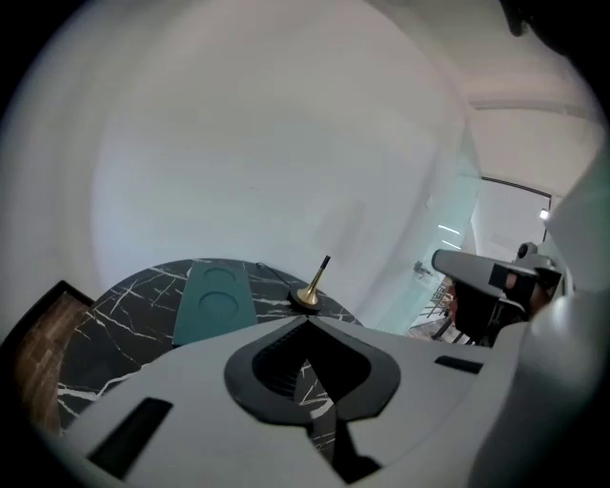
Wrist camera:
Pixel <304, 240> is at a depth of 63.0 centimeters.
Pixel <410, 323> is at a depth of 127.4 centimeters.
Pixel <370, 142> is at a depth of 54.1 centimeters.
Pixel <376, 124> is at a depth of 51.3 centimeters.
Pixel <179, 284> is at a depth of 31.8 centimeters.
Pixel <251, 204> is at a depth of 51.1 centimeters.
